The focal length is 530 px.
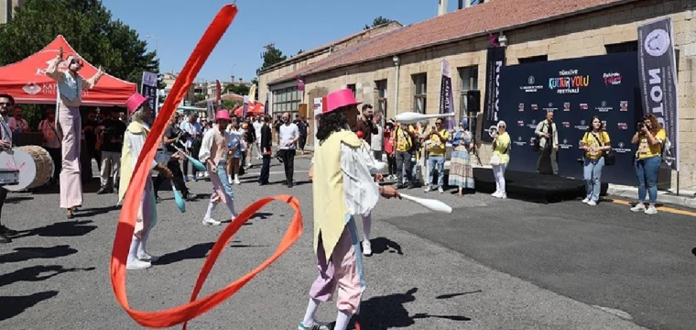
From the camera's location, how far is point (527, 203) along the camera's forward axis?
11031 mm

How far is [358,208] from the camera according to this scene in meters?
3.77

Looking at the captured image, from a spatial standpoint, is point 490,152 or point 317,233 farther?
point 490,152

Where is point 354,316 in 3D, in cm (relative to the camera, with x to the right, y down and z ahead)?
(6, 128, 445)

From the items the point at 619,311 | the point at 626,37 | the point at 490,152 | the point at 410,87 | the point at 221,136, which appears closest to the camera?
the point at 619,311

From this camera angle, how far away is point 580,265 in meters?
6.25

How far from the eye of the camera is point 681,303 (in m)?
4.90

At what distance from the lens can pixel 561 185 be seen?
11.5 metres

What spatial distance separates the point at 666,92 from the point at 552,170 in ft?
14.0

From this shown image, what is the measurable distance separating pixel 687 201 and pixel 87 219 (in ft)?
37.8

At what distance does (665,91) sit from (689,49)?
6.49 feet

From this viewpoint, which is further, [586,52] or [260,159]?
[260,159]

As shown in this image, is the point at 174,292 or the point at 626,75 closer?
the point at 174,292

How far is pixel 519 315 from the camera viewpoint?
178 inches

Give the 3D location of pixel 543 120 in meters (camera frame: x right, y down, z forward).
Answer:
(5.71, -1.30, 15.35)

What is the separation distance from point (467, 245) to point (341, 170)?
3968 millimetres

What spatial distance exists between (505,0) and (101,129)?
677 inches

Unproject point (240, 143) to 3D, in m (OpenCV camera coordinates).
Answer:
(-2.84, -0.57, 13.89)

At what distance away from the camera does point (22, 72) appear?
1185cm

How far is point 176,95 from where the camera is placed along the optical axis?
282 cm

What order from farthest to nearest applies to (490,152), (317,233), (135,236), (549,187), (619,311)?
1. (490,152)
2. (549,187)
3. (135,236)
4. (619,311)
5. (317,233)

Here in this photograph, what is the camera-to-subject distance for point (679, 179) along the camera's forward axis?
12.5m

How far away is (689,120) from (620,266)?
8.18 m
